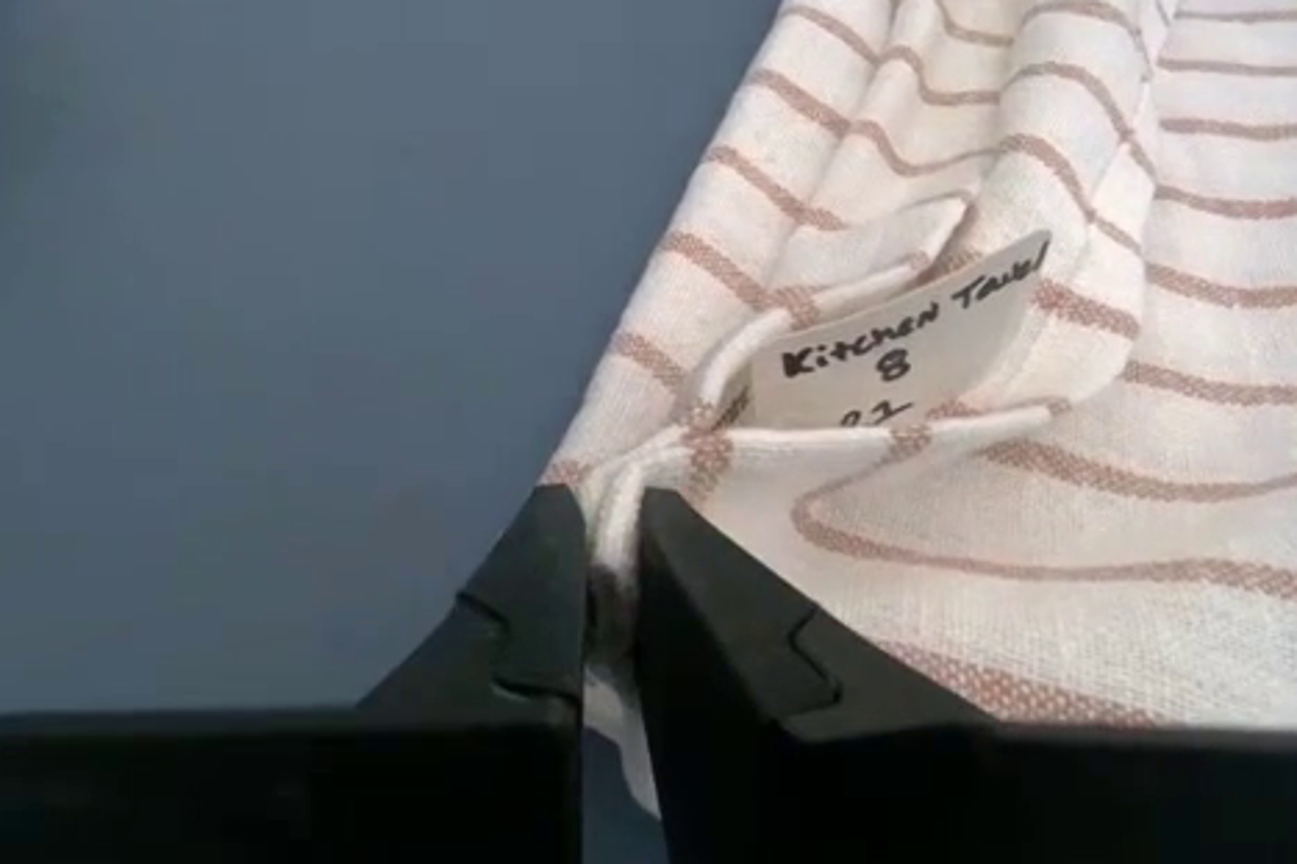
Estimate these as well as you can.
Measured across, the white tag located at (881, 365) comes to 1.9 cm.
